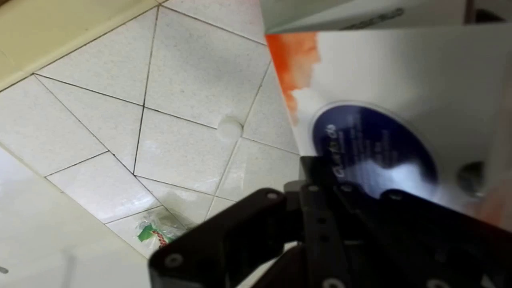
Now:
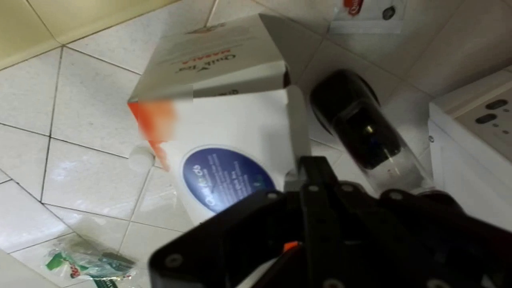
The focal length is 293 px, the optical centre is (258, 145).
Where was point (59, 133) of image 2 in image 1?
[151, 102]
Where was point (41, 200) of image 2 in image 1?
[133, 172]
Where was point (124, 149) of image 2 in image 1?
[213, 118]
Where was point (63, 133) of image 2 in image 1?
[156, 102]
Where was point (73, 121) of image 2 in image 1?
[166, 89]
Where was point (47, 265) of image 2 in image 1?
[138, 236]
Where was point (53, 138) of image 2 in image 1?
[146, 108]
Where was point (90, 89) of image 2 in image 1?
[183, 52]
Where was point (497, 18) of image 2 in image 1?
out of view
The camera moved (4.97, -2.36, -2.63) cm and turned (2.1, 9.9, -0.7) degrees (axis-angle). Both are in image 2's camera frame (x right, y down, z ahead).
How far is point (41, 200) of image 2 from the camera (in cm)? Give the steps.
Match in image 1: (133, 172)
Lens distortion: small
Without the rotation = (133, 172) rotated by (-2.1, -9.9, 0.7) degrees = (67, 184)
Disparity in x = 67 - 41 = 26 px
Pixels from centre = 67 - 258 = -191 px
Depth = (focal length * move right - pixels from centre * move ahead) / disparity = (293 * 4.97 - (-191) * (-2.63)) / 26 = (1456.21 - 502.33) / 26 = 953.88 / 26 = 36.7 cm
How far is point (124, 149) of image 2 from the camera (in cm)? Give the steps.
Match in image 1: (213, 118)
Lens distortion: small
Without the rotation = (213, 118) rotated by (-2.1, -9.9, 0.7) degrees = (160, 127)
Disparity in x = 160 - 124 = 36 px
Pixels from centre = 160 - 258 = -98 px
Depth = (focal length * move right - pixels from centre * move ahead) / disparity = (293 * 4.97 - (-98) * (-2.63)) / 36 = (1456.21 - 257.74) / 36 = 1198.47 / 36 = 33.3 cm
